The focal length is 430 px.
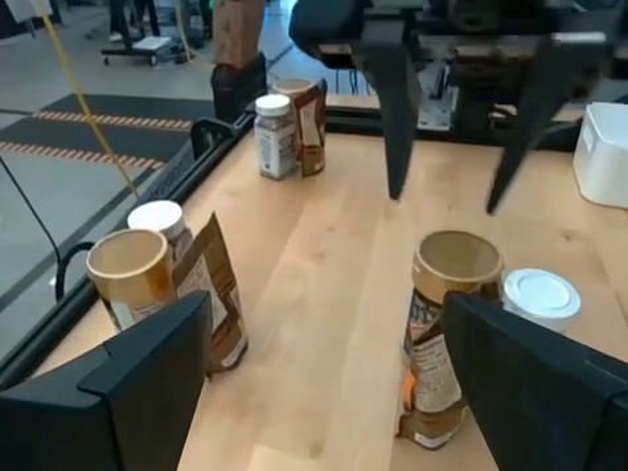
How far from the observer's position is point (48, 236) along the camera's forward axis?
1.841 m

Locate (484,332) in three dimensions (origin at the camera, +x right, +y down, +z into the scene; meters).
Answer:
(0.035, 0.020, 0.089)

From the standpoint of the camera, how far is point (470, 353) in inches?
3.74

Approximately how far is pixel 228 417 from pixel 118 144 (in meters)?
2.748

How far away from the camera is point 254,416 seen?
320 mm

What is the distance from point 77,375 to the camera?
6.2 centimetres

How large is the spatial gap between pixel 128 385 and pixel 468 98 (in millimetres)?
689

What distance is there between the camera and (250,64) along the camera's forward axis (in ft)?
8.620

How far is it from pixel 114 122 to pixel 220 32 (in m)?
1.057

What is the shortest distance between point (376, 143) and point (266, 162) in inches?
7.66

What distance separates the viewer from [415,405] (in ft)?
0.909

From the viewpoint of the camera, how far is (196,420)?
31.6 cm

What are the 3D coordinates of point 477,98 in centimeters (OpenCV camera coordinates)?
(24.1, -20.2, 64.9)

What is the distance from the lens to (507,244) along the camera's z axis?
0.481 metres

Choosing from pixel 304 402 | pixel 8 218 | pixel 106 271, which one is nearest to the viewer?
pixel 106 271

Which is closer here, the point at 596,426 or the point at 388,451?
the point at 596,426

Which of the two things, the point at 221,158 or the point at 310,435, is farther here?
the point at 221,158
